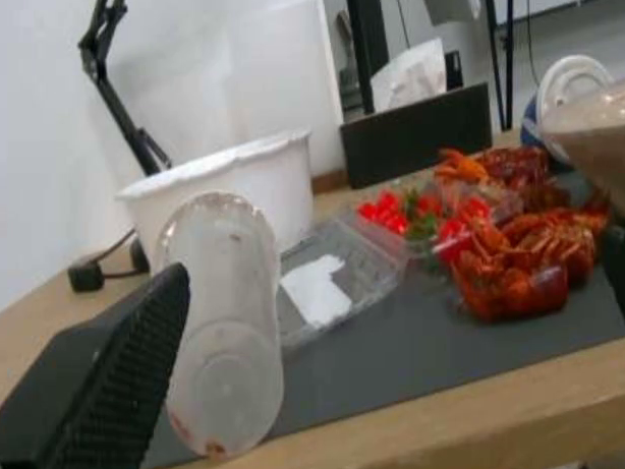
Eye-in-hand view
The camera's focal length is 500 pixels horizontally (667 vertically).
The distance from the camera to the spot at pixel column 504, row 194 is 38 centimeters.
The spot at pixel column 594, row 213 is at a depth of 30 centimeters.
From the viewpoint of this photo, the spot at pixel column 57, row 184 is 89 centimeters away.
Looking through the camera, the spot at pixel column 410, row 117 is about 72 centimeters away.
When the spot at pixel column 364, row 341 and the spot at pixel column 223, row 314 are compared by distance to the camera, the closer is the spot at pixel column 223, row 314.
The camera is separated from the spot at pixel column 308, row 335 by 32 centimeters.
